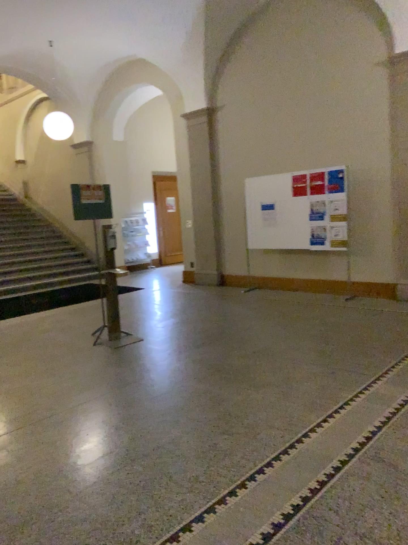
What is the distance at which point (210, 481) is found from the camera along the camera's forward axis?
92.8 inches

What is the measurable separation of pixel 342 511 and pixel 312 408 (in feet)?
3.44

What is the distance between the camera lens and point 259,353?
173 inches

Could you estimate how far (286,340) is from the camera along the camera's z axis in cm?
473

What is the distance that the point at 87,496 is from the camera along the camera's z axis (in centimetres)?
230

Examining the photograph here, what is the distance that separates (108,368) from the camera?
4238 millimetres

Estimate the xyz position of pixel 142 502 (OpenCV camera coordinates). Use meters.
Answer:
(-0.30, 1.15, 2.22)

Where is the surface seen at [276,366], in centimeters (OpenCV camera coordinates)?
(65, 88, 401)

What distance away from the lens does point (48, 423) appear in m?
3.16

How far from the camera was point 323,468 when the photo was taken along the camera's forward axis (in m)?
2.41

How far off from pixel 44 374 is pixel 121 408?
3.98 feet

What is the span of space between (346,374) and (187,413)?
4.48ft

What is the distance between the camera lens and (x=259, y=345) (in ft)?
15.3

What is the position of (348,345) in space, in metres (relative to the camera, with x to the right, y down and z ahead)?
(1.41, 0.76, 4.39)

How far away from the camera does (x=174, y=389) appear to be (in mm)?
3635

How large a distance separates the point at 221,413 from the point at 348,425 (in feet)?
2.80

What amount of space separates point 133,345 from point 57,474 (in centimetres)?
242
